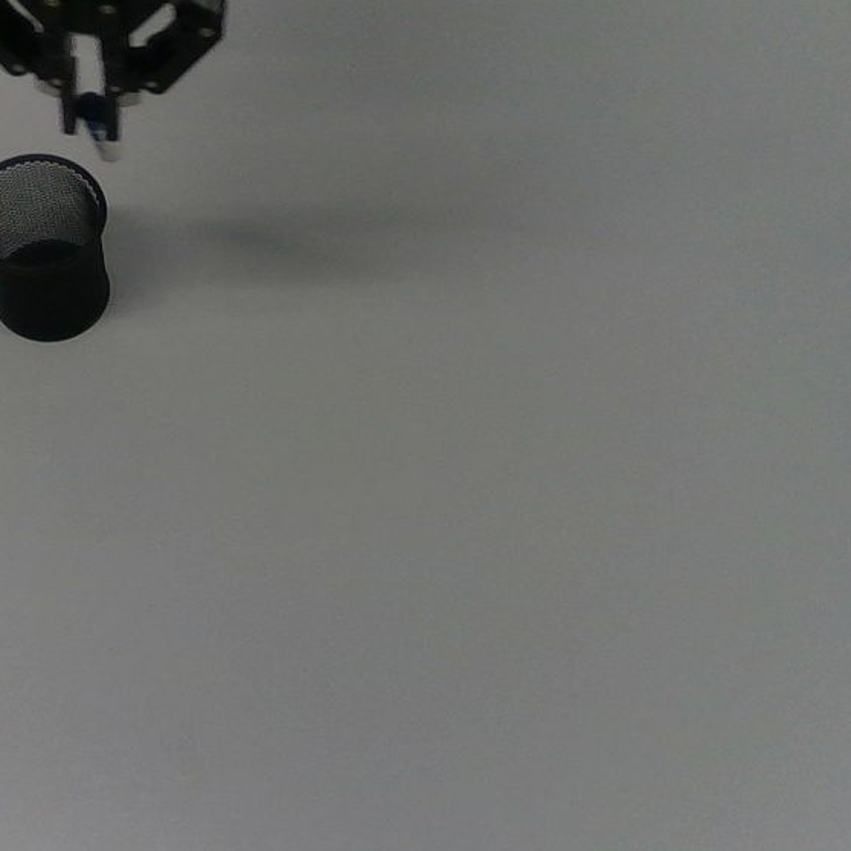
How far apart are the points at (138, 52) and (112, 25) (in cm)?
4.8
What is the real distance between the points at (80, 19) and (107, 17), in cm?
2.1
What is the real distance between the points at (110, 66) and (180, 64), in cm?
3.4
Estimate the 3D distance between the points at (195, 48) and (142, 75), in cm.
3.9
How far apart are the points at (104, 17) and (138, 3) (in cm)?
1.7
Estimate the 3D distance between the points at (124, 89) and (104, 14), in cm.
5.7
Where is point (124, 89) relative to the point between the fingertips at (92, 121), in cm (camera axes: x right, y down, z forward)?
2.1, -0.6, -4.3
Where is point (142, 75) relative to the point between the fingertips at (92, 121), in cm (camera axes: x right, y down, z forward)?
3.0, -1.2, -4.5
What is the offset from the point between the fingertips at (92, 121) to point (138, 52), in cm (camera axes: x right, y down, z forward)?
2.7, -2.4, -4.4
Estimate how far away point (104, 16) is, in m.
0.613
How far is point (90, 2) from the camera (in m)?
0.617
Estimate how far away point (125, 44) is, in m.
0.635
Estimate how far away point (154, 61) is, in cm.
66.0
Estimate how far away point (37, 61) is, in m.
0.662
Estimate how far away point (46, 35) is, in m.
0.632
